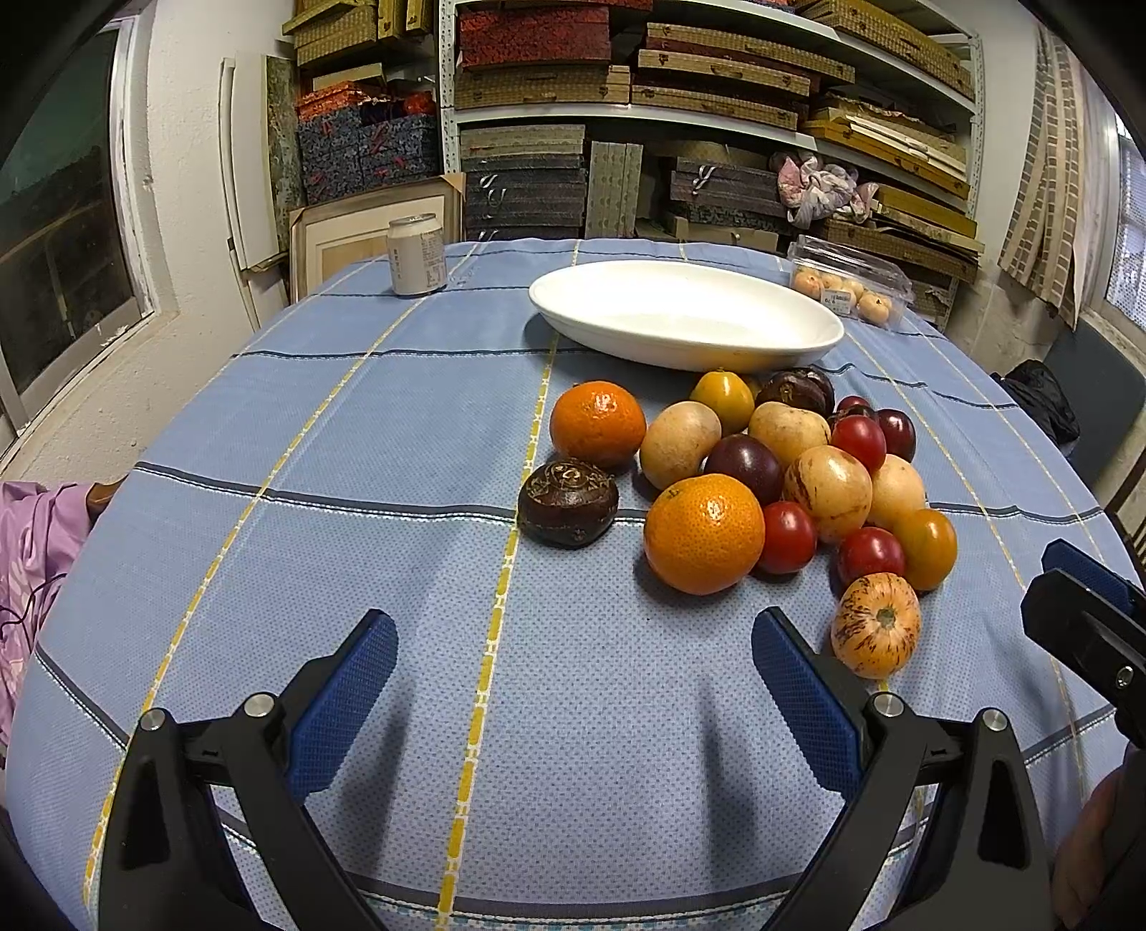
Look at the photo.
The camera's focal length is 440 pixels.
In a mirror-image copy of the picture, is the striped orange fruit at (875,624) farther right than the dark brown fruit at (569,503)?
no

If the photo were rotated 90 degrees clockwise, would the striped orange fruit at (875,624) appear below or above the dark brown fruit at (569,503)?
below

